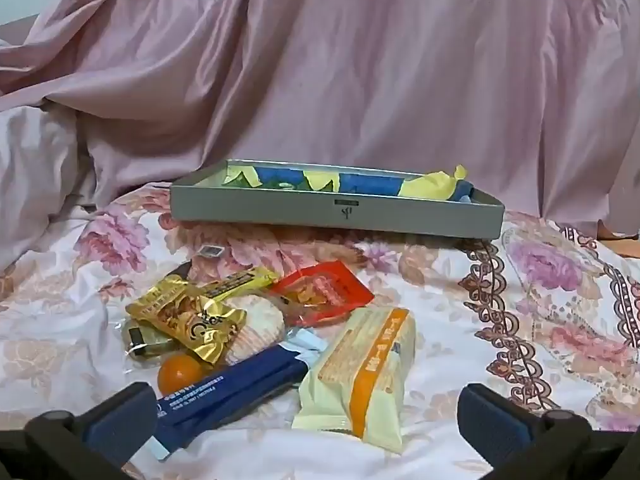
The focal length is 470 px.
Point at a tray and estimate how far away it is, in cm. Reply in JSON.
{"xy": [199, 198], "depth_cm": 46.3}
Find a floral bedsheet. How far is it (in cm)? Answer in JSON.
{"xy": [540, 315], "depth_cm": 44.0}
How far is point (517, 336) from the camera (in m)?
0.416
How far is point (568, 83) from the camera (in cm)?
70.8
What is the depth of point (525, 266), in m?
0.461
